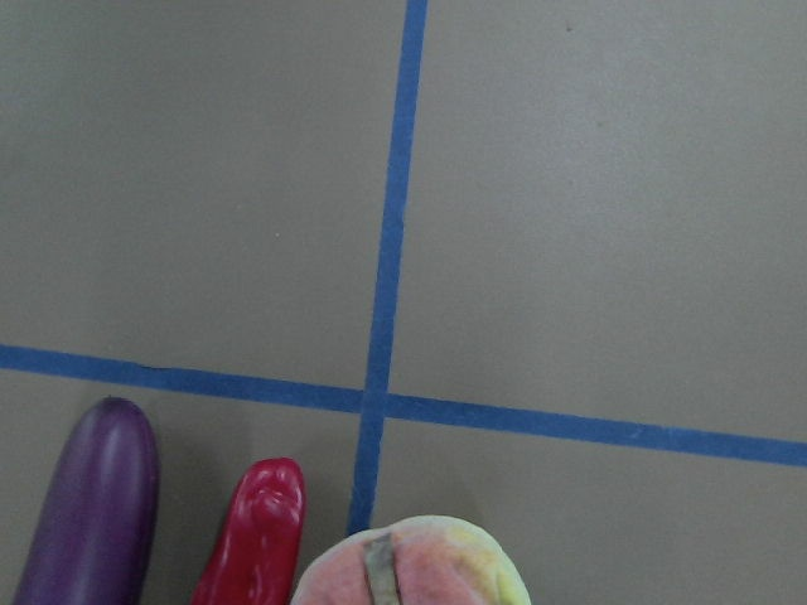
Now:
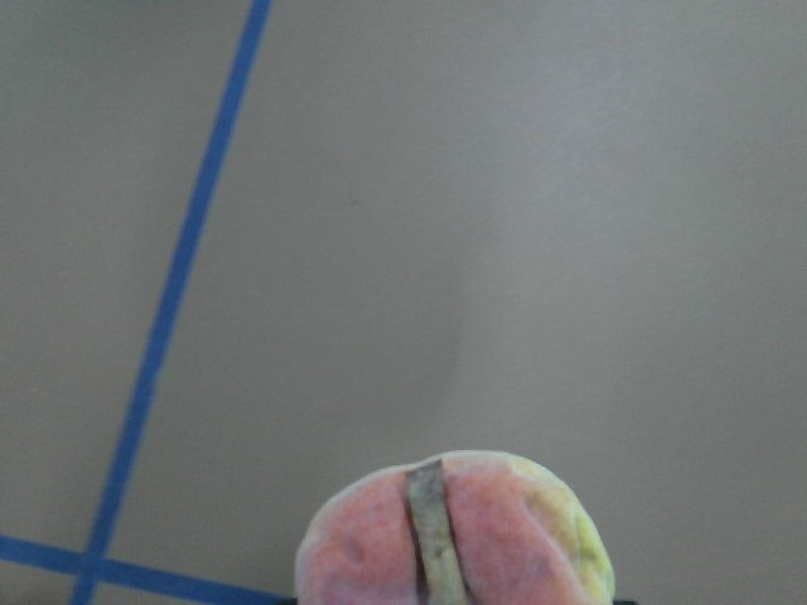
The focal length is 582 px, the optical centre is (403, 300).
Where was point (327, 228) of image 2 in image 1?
[556, 56]
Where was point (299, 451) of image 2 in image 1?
[564, 276]
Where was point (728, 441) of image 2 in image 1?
out of view
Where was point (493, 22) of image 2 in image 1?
out of view
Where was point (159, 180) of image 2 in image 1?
[379, 25]
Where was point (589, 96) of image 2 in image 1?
out of view
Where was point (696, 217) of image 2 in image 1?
out of view
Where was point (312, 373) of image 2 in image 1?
[564, 198]
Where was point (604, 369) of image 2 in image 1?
out of view
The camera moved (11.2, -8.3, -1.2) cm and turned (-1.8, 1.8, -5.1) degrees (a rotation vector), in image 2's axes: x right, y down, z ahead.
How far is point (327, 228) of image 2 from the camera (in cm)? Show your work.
Same point in image 1: (556, 56)
Lens distortion: small
Corrected for the turn = (556, 56) rotated by (1.8, -1.8, 5.1) degrees = (560, 50)
Shift in x = 560 - 327 = 233 px
Pixels from centre = 560 - 403 = 157 px
Depth = (focal length * move right - pixels from centre * move ahead) / shift = (582 * 11.2 - 157 * (-1.2)) / 233 = (6518.4 - (-188.4)) / 233 = 6706.8 / 233 = 28.8 cm
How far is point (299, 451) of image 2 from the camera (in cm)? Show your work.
Same point in image 1: (564, 276)
Lens distortion: small
Corrected for the turn = (564, 276) rotated by (1.8, -1.8, 5.1) degrees = (547, 271)
Shift in x = 547 - 299 = 248 px
Pixels from centre = 547 - 403 = 144 px
Depth = (focal length * move right - pixels from centre * move ahead) / shift = (582 * 11.2 - 144 * (-1.2)) / 248 = (6518.4 - (-172.8)) / 248 = 6691.2 / 248 = 27.0 cm
